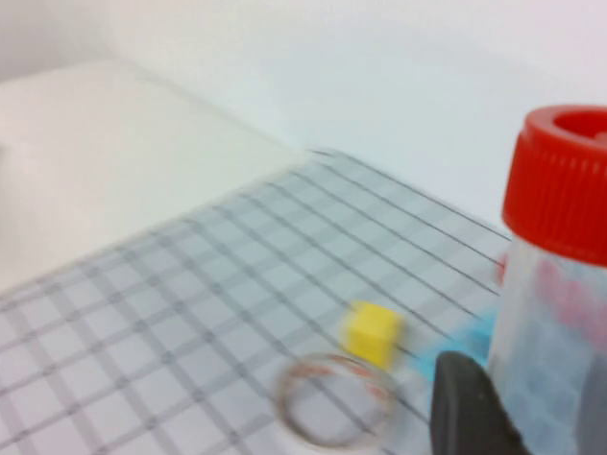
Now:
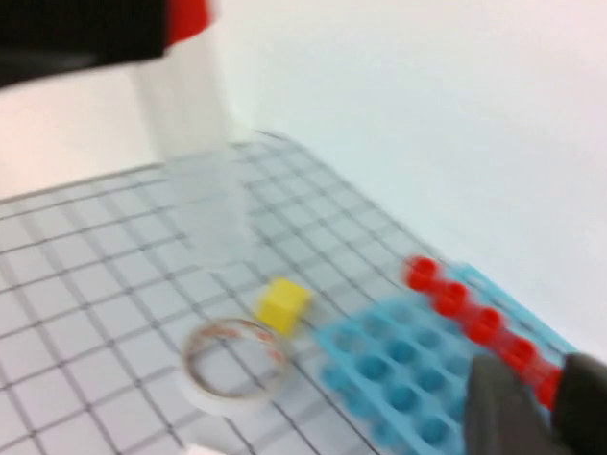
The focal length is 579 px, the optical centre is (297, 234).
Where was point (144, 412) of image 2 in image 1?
out of view
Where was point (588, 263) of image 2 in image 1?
out of view
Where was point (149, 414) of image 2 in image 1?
out of view
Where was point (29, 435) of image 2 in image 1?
out of view
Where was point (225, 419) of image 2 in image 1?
out of view
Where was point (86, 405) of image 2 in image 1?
out of view
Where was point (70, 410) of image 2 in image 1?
out of view
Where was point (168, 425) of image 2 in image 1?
out of view
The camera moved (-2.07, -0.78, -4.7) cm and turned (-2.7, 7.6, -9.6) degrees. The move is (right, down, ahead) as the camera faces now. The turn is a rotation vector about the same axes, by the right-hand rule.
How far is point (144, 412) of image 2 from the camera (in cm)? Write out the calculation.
Same point in image 1: out of view, so can't triangulate
Depth by eye ≈ 44.7 cm
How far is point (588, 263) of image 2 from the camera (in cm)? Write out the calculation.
Same point in image 1: out of view, so can't triangulate
Depth by eye ≈ 56.0 cm
